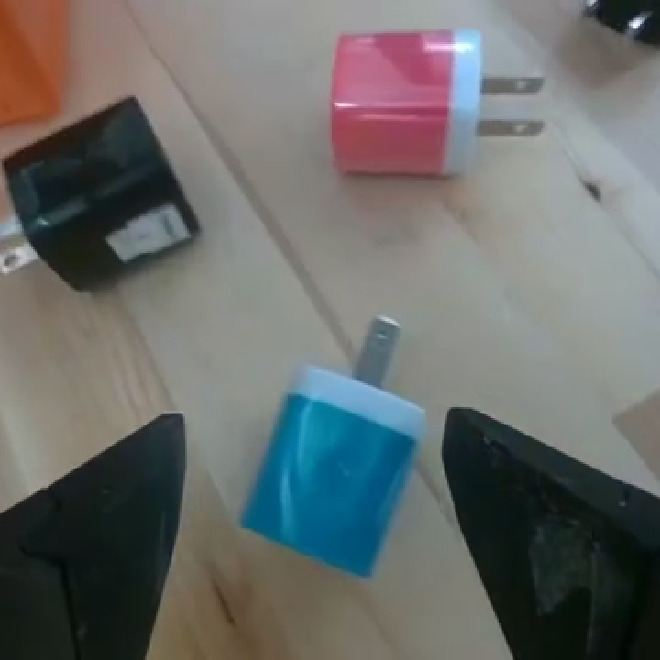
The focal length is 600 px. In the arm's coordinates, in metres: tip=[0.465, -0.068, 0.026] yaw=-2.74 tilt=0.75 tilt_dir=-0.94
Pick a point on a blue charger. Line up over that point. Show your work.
Blue charger: at (332, 464)
Going straight down, the gripper lands at: (325, 443)
Offset right in the image: about 0.001 m
Offset up in the image: about -0.004 m
Image right, in the arm's axes = (cos(yaw), sin(yaw)) = (cos(-2.74), sin(-2.74)) = (-0.920, -0.391)
Image up, in the arm's axes = (-sin(yaw), cos(yaw)) = (0.391, -0.920)
Move = offset right * image right + offset up * image up = 0.001 * (-0.920, -0.391) + (-0.004) * (0.391, -0.920) = (-0.002, 0.003) m
New position = tip + move = (0.465, -0.068) + (-0.002, 0.003) = (0.463, -0.065) m
Length of the move = sqrt((-0.002)^2 + 0.003^2) = 0.004 m
Lined up to begin with (within 0.02 m)? 0.004 < 0.02, so yes
